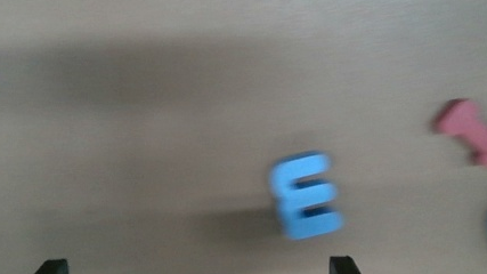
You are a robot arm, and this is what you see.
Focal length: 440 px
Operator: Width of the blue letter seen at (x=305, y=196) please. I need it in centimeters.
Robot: 2.8 centimeters.
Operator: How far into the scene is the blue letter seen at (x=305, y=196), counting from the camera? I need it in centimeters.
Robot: 19.5 centimeters.
